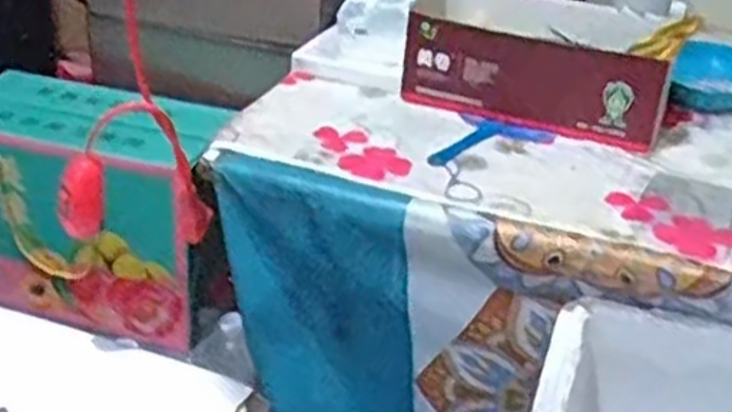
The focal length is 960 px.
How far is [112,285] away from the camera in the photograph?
3.516 feet

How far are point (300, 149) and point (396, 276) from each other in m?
0.144

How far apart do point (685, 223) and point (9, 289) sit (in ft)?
2.525

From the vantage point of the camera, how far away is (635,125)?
0.895 m

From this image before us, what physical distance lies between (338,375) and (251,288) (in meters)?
0.125

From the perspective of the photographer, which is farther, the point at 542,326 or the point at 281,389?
the point at 281,389

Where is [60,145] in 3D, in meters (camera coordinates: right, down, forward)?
(-0.320, -0.064, 1.004)

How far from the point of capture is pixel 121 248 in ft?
3.434

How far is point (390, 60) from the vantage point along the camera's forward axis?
3.216ft

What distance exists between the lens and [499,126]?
3.071ft

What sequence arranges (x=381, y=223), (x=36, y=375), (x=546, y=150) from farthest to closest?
(x=546, y=150)
(x=381, y=223)
(x=36, y=375)

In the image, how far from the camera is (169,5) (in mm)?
1053

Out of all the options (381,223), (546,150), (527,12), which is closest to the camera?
(381,223)

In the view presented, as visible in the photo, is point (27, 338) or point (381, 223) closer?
point (27, 338)

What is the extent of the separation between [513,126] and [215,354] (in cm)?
43.9

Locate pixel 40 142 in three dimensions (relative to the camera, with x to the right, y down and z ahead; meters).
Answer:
(-0.345, -0.068, 1.014)

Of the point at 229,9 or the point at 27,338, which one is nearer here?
the point at 27,338

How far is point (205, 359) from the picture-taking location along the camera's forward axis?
1108 millimetres

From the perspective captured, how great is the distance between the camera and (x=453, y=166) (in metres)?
0.848

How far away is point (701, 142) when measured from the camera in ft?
3.015

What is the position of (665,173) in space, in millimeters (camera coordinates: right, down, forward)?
(265, -29, 858)

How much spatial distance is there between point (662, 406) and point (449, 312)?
7.67 inches

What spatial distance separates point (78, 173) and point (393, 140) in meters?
0.366
